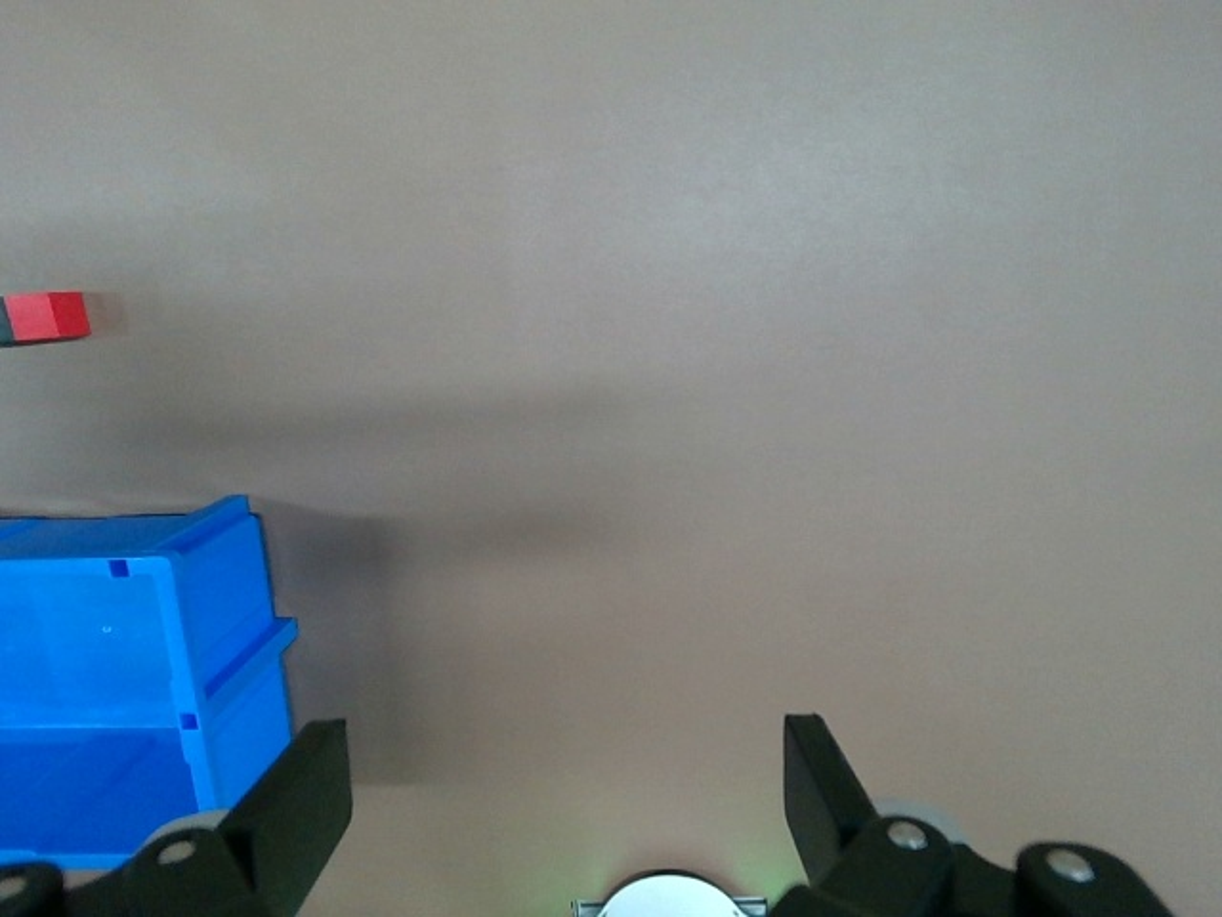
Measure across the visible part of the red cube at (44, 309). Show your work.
Physical size ≈ 3.6 cm
Edge pixels: (43, 292), (46, 340)
Size in pixels = sqrt((46 - 43)^2 + (340 - 292)^2) = 48 px
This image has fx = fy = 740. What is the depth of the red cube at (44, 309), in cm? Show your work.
Distance from the camera = focal length * physical size / size in pixels = 740 * 3.6 / 48 = 55.5 cm
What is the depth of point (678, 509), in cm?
61.5
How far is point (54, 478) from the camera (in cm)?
64.4
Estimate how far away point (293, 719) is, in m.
0.688
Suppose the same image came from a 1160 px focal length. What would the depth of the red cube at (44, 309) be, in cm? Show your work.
Distance from the camera = focal length * physical size / size in pixels = 1160 * 3.6 / 48 = 87.0 cm
